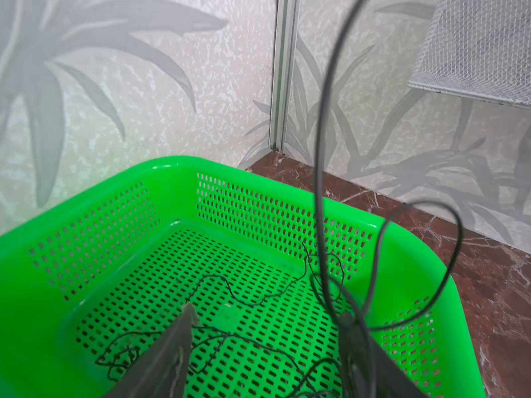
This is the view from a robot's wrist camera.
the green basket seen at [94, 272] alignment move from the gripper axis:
left: 19.5 cm, down: 10.0 cm
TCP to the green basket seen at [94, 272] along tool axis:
13.6 cm
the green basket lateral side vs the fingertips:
left
